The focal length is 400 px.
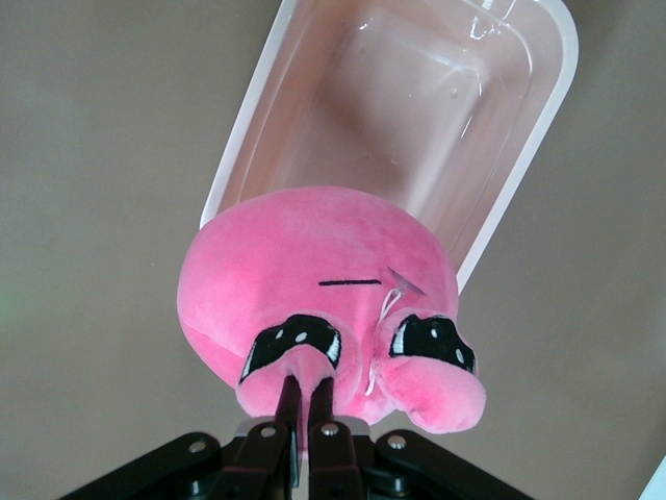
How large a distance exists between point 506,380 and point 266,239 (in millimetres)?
440

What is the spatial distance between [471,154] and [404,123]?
0.271 ft

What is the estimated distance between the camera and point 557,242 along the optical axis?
1.584 ft

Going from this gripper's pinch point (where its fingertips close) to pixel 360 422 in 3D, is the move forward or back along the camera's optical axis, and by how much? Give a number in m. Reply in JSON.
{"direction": "back", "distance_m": 0.029}

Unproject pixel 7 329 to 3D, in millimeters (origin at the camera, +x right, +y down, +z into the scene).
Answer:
(-437, 104, 532)

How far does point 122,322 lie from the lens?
52.4 centimetres

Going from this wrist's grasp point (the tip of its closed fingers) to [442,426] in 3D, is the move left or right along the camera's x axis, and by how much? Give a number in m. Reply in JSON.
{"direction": "right", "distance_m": 0.054}

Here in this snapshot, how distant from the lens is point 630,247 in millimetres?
481

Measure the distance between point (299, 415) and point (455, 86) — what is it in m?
0.411

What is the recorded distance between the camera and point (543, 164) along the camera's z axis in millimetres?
464

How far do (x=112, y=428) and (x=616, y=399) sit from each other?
68.5 cm

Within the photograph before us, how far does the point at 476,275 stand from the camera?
496 millimetres

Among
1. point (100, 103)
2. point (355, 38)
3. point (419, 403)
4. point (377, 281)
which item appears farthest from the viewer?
point (100, 103)

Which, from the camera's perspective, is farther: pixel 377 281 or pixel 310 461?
pixel 377 281

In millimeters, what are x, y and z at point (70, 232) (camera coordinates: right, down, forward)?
(-332, -24, 499)

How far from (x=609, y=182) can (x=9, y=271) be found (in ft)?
2.456

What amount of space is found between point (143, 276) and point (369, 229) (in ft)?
1.291

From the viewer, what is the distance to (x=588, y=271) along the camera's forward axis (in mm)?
489

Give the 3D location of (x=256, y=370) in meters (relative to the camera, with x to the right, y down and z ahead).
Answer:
(-0.032, 0.048, 0.162)

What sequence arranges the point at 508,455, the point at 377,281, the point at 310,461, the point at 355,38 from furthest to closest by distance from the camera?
1. the point at 508,455
2. the point at 355,38
3. the point at 377,281
4. the point at 310,461

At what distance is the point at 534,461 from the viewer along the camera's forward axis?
0.549 metres

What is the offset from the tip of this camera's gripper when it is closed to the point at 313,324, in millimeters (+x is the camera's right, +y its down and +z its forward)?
(1, -29, 9)

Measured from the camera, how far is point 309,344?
0.545ft

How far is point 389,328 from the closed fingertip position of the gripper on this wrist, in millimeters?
46

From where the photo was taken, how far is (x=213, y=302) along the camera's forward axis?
20.7cm

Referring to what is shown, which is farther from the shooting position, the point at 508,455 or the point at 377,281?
the point at 508,455

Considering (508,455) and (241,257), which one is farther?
(508,455)
